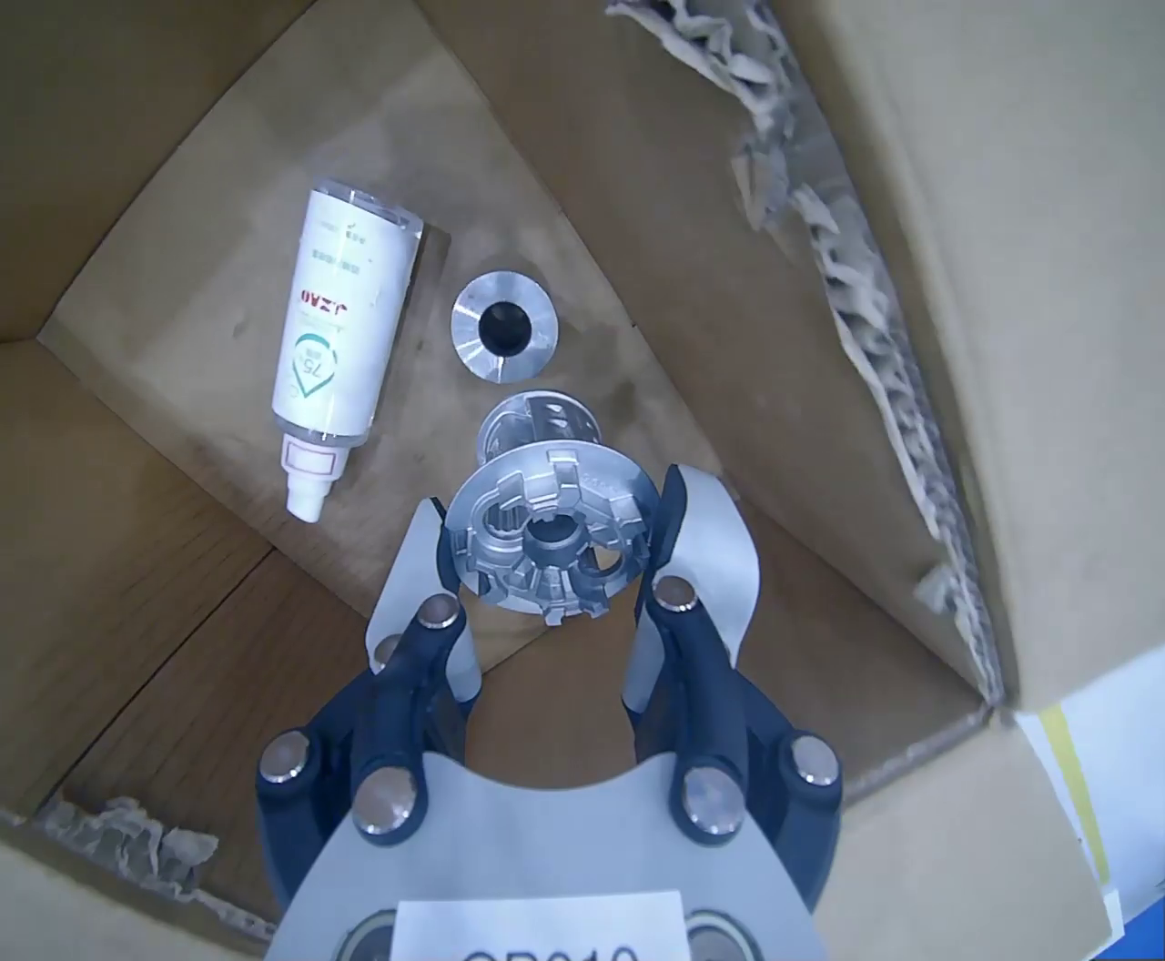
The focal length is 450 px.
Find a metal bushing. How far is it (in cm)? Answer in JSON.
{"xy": [504, 323], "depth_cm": 19.7}
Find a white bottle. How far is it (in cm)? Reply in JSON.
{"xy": [342, 338], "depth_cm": 17.2}
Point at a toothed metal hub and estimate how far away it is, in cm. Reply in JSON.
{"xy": [546, 531], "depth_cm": 11.9}
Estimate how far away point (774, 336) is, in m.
0.11
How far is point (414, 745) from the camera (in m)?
0.07
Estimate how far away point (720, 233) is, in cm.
9.9
